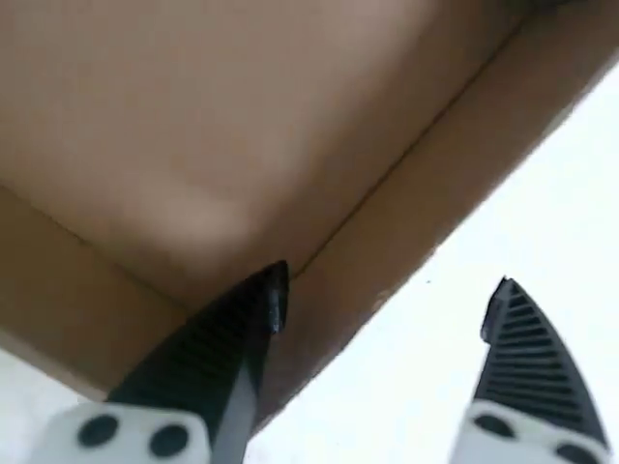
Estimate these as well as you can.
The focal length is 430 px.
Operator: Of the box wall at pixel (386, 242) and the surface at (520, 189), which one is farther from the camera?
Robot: The surface at (520, 189)
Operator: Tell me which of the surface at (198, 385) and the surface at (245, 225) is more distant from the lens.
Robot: The surface at (245, 225)
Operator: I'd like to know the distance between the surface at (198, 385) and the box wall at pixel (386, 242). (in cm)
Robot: 6.8 cm
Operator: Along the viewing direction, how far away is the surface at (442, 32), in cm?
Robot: 14.3 cm
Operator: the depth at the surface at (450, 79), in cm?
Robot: 14.8 cm
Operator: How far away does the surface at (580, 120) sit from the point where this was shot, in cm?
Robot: 16.2 cm
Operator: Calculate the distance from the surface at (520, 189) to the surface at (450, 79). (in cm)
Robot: 5.1 cm
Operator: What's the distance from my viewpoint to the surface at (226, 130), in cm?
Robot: 14.7 cm
